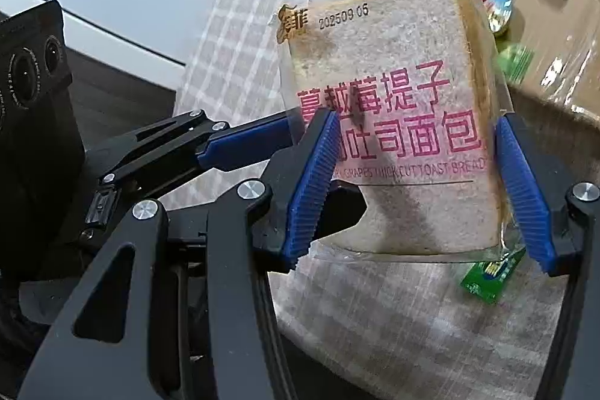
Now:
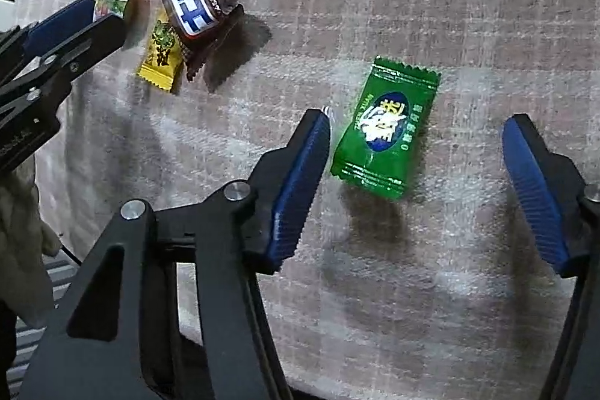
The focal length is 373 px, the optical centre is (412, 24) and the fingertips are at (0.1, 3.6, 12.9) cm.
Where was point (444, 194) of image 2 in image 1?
[514, 304]
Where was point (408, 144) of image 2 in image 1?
[503, 278]
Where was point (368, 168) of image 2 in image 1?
[480, 286]
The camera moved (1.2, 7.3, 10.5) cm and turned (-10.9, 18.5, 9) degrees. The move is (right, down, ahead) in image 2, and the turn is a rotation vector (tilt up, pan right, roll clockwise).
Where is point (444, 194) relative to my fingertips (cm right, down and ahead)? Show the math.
Same point in image 1: (514, 304)
Lens distortion: too large to triangulate
Estimated depth: about 12.1 cm
Right of the camera: about 1.1 cm
Down from the camera: about 6.0 cm
Offset = (right, down, depth) - fingertips = (1.1, 6.0, 12.1) - (0.1, 3.6, 12.9) = (1.0, 2.4, -0.8) cm
Is that point where the fingertips would close? no
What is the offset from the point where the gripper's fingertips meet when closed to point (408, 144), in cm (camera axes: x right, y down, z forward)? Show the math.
Same point in image 1: (503, 278)
Lens distortion: too large to triangulate
Estimated depth: about 11.5 cm
Right of the camera = (x - centre x) * depth / focal length = (408 - 412) * 11.5 / 373 = -0.1 cm
Down from the camera = (y - centre y) * depth / focal length = (144 - 24) * 11.5 / 373 = 3.7 cm
Offset = (right, down, depth) - fingertips = (-0.1, 3.7, 11.5) - (0.1, 3.6, 12.9) = (-0.2, 0.1, -1.4) cm
Is that point where the fingertips would close? yes
